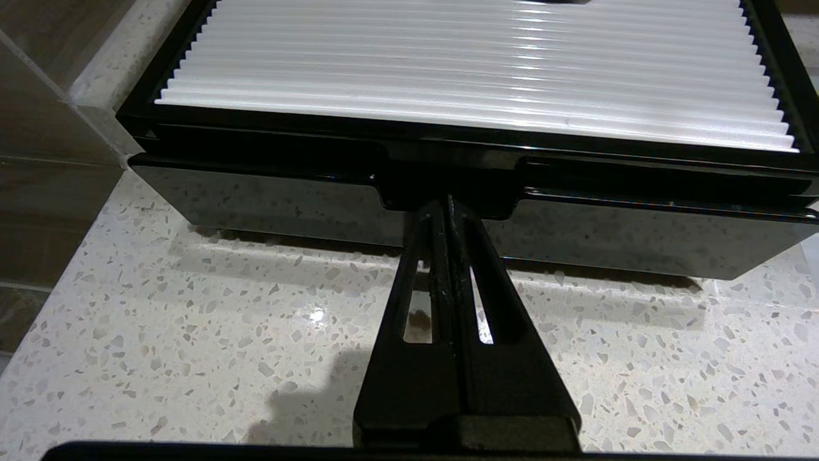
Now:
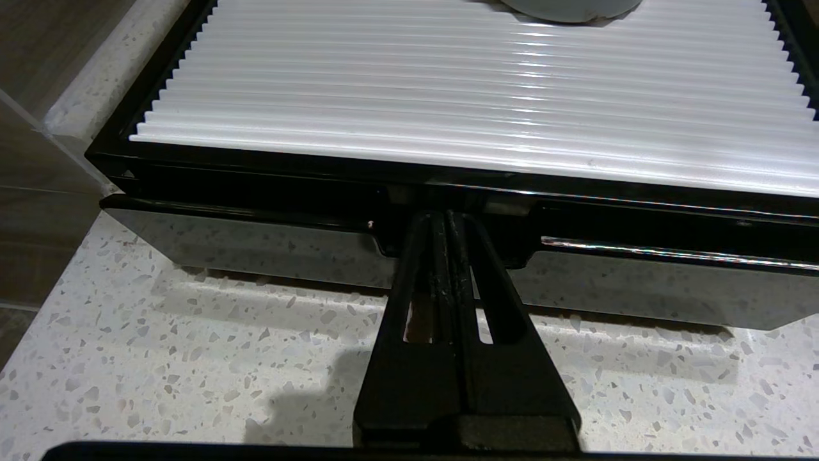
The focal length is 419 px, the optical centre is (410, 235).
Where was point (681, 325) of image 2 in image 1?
[654, 279]
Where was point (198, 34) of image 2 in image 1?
[212, 10]
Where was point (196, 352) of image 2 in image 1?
[211, 305]
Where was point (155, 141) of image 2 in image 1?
[178, 104]
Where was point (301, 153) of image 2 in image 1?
[310, 114]
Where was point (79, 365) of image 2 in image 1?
[104, 317]
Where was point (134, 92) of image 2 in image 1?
[157, 62]
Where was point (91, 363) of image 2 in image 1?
[115, 315]
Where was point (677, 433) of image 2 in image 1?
[648, 372]
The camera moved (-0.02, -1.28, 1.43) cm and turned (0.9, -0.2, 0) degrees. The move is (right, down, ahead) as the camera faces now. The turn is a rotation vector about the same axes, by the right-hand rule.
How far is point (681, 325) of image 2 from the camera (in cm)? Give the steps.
Same point in image 1: (654, 279)
Lens distortion: small
Without the rotation = (654, 279) rotated by (-0.9, 0.2, 0) degrees = (656, 286)
Parallax in y = 286 − 325 = -39 px
Pixels from centre = 286 − 235 = 51 px
Depth = (focal length × move down − pixels from centre × move ahead) / parallax = (419 × (-1.28) − 51 × 1.43) / (-39) = (-536.32 − 72.93) / (-39) = -609.25 / (-39) = 15.6 cm
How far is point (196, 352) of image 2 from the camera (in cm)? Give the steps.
Same point in image 1: (211, 305)
Lens distortion: small
Without the rotation = (211, 305) rotated by (-0.9, 0.2, 0) degrees = (212, 312)
Parallax in y = 312 − 352 = -40 px
Pixels from centre = 312 − 235 = 77 px
Depth = (focal length × move down − pixels from centre × move ahead) / parallax = (419 × (-1.28) − 77 × 1.43) / (-40) = (-536.32 − 110.11) / (-40) = -646.43 / (-40) = 16.2 cm
